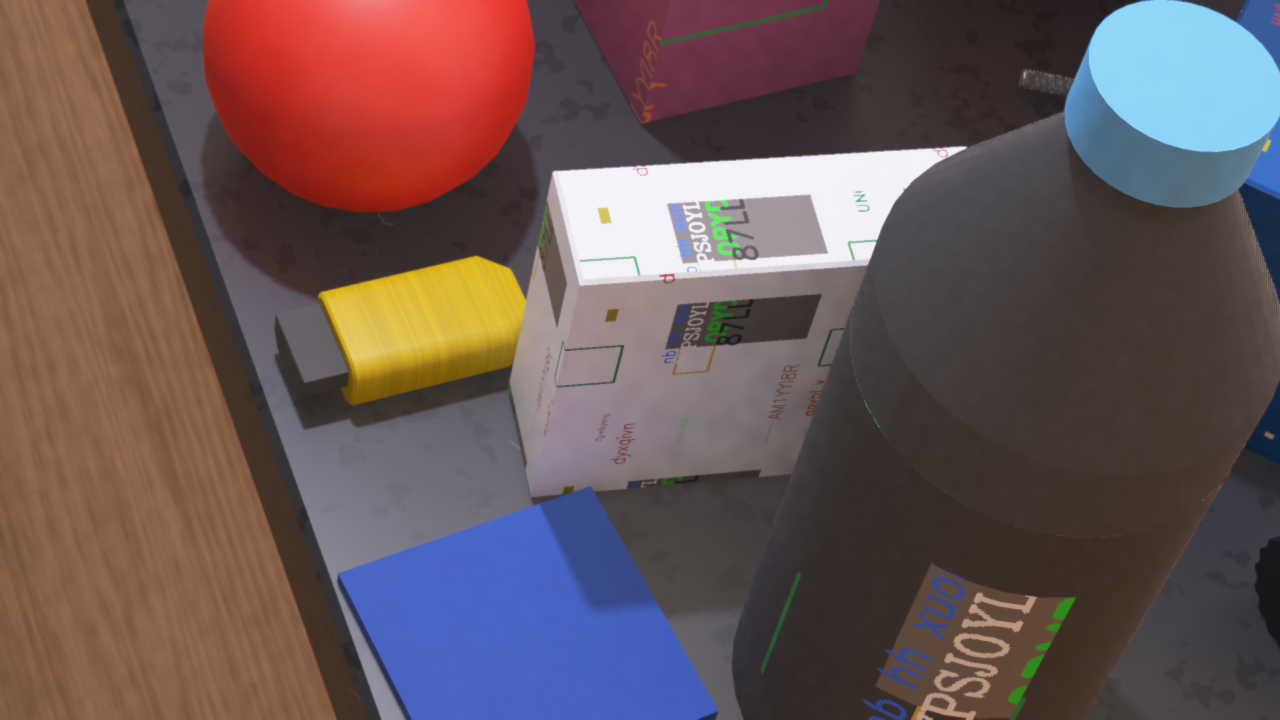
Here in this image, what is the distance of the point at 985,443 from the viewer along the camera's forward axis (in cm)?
44.1

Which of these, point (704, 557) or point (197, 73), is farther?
point (197, 73)

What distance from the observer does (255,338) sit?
1.923 ft

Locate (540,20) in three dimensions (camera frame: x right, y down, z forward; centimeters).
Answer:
(-2.3, -7.9, 65.2)

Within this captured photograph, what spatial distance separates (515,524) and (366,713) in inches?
2.01

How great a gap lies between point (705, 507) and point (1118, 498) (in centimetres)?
14.8

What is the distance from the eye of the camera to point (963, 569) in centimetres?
46.7

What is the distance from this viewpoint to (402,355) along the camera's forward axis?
57.3cm

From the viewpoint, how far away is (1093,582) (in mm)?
467

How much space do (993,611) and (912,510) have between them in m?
0.025

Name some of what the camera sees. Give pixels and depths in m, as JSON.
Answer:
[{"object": "tile", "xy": [525, 623], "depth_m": 0.552}, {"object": "box", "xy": [692, 314], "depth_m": 0.530}]

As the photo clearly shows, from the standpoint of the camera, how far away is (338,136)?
1.863 ft

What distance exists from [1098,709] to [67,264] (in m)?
0.991

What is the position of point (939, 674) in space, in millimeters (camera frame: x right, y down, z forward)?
(53, 56, 493)

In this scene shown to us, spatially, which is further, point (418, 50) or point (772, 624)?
point (418, 50)

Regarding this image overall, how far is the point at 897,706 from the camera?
505mm

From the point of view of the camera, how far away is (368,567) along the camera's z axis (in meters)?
0.554

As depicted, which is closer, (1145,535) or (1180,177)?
(1180,177)
